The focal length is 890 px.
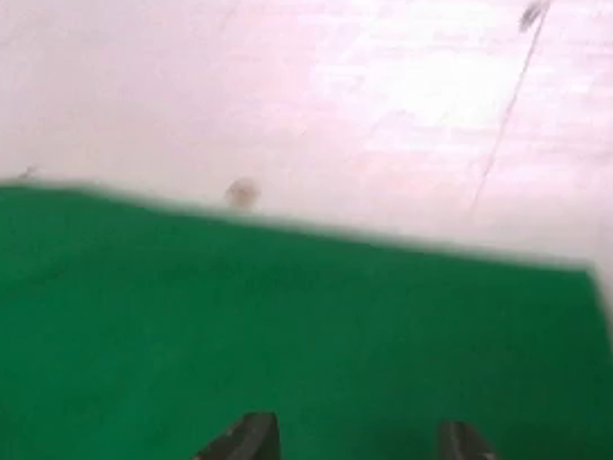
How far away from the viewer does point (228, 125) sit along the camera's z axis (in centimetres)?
20.8

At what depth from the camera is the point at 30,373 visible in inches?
8.79

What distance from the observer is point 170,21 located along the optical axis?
0.700 ft

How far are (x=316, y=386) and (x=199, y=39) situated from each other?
83 mm

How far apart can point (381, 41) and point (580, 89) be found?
0.144 ft

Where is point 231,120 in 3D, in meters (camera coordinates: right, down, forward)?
(-0.017, -0.024, 0.208)

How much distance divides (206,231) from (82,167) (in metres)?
0.036

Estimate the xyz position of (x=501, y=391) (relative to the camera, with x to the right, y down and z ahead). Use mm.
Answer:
(42, 35, 186)

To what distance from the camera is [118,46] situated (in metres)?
0.218

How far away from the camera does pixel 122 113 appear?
0.713 ft

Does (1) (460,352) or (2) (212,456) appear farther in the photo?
(1) (460,352)

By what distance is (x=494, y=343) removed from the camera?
187 millimetres

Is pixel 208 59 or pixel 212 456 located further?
pixel 208 59

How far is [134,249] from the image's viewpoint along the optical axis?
215 mm

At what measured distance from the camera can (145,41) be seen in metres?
0.215

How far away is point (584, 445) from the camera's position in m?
0.180

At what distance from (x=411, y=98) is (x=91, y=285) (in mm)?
89

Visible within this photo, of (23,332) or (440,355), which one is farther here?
(23,332)

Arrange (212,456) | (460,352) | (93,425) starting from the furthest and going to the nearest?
1. (93,425)
2. (460,352)
3. (212,456)

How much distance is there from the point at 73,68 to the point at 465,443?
0.461 ft

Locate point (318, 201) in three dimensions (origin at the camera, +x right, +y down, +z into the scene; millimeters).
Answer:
(3, -6, 201)

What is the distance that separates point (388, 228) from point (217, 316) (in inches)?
1.81

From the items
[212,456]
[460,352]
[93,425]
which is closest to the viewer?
[212,456]
